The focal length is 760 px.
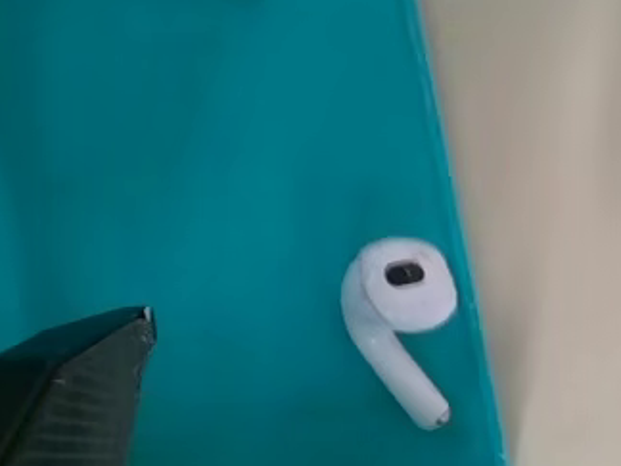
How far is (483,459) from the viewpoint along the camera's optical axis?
148mm

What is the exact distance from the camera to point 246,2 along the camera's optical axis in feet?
0.502

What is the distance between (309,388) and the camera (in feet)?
0.484

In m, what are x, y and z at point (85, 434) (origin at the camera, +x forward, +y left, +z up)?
(0.078, 0.023, -0.020)

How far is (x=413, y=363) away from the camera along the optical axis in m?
0.145

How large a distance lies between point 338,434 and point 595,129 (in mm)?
83

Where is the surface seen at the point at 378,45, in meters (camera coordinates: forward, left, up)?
(0.154, -0.014, 0.038)

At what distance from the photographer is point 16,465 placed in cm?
6.4

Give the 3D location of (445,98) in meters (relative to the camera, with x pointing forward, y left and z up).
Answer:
(0.154, -0.028, 0.027)

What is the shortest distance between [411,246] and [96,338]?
0.245 ft

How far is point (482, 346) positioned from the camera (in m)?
0.151

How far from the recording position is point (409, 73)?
0.154 m

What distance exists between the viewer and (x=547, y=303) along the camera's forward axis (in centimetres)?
15.3

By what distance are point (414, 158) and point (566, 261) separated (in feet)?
0.125

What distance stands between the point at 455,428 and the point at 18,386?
0.098m

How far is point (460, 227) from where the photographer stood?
0.153 metres

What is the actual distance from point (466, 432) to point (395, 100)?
0.068 m

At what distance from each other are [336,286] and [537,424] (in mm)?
50
